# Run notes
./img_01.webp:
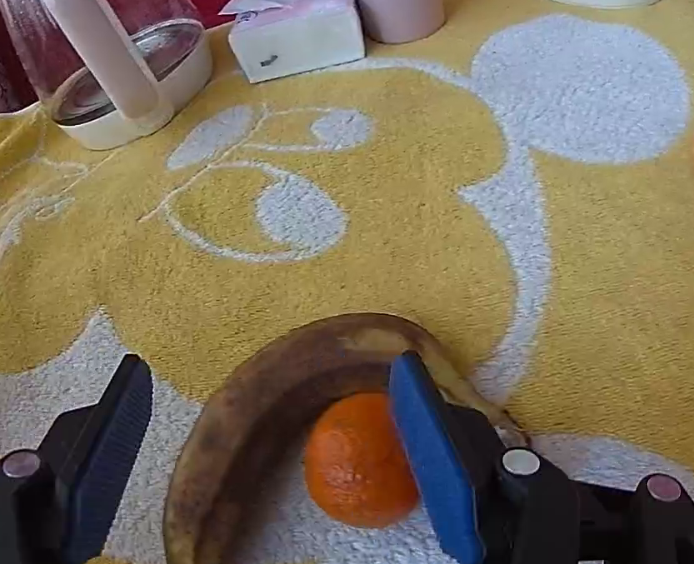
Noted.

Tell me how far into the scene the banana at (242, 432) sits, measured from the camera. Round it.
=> 16 cm.
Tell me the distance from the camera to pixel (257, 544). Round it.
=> 15 cm.
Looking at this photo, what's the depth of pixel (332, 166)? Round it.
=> 26 cm.
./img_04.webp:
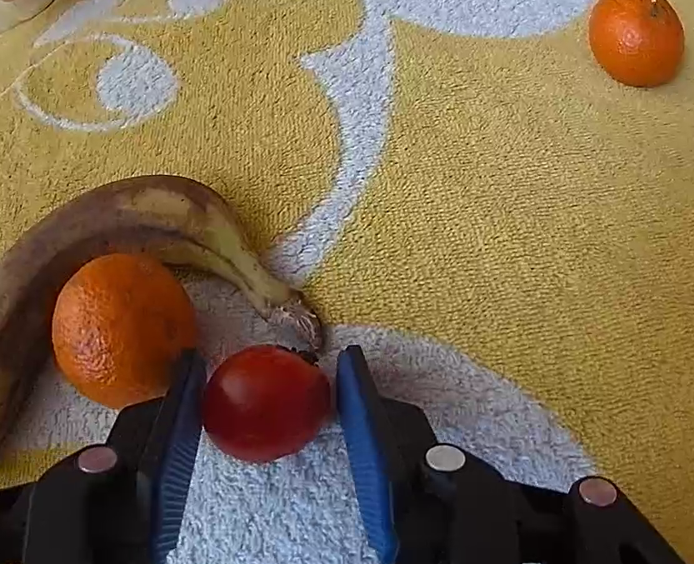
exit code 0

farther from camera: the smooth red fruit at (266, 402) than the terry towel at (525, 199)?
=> No.
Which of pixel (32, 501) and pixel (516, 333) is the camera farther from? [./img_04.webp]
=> Pixel (516, 333).
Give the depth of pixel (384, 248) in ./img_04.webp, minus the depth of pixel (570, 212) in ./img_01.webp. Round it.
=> -6 cm.
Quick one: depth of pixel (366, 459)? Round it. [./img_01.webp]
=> 13 cm.
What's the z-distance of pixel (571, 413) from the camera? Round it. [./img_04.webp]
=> 12 cm.
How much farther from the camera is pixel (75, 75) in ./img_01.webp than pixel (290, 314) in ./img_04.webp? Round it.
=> 19 cm.
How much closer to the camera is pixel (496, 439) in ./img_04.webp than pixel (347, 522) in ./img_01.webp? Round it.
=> 2 cm.
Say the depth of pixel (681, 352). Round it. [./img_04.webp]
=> 12 cm.
